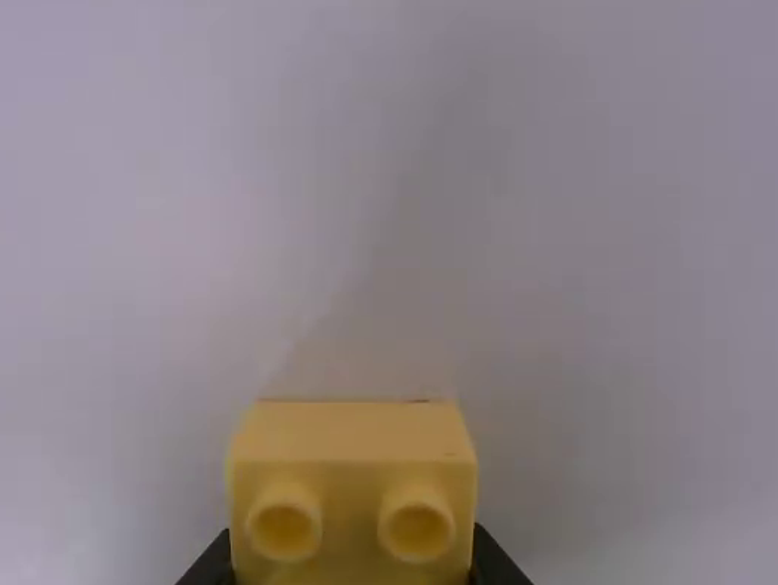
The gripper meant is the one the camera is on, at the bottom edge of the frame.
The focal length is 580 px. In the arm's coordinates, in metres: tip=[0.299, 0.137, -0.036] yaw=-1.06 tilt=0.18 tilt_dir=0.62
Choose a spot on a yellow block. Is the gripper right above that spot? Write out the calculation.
Yellow block: pixel (352, 578)
Going straight down, the gripper lands at: (355, 558)
Gap right in the picture ≈ 0.000 m
Gap up in the picture ≈ 0.008 m (measured in the arm's xy plane; from this camera angle, the point appears below the landing spot)
Picture right, in the arm's axes = (cos(yaw), sin(yaw)) = (cos(-1.06), sin(-1.06)) = (0.489, -0.872)
Picture up, in the arm's axes = (-sin(yaw), cos(yaw)) = (0.872, 0.489)
Move = gap right × picture right + gap up × picture up = 0.000 × (0.489, -0.872) + 0.008 × (0.872, 0.489) = (0.007, 0.004) m
Target = tip + move = (0.299, 0.137) + (0.007, 0.004) = (0.306, 0.141) m
Length of the move = √(0.007² + 0.004²) = 0.008 m
Lined up (within 0.02 m)? 0.008 < 0.02, so yes
